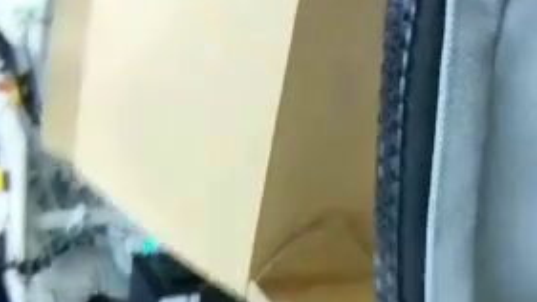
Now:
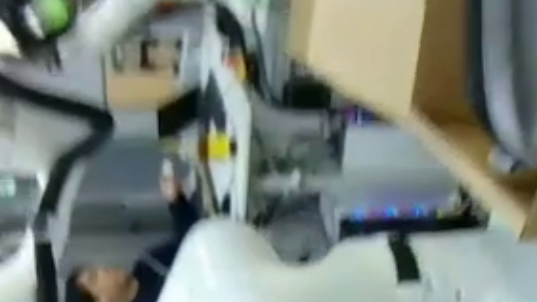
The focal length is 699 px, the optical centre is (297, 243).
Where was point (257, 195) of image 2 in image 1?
[36, 232]
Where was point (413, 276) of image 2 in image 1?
out of view
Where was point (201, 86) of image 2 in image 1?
out of view
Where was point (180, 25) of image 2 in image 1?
out of view
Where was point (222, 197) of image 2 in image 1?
out of view
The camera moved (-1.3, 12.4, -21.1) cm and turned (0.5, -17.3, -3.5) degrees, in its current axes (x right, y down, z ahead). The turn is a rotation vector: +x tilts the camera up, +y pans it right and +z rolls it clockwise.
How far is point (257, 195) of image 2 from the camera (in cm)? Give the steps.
In image 1: (36, 232)
Lens distortion: too large to triangulate
Estimated depth ~ 227.9 cm
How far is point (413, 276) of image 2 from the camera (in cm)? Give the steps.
In image 1: out of view, so can't triangulate
Estimated depth ~ 65.4 cm
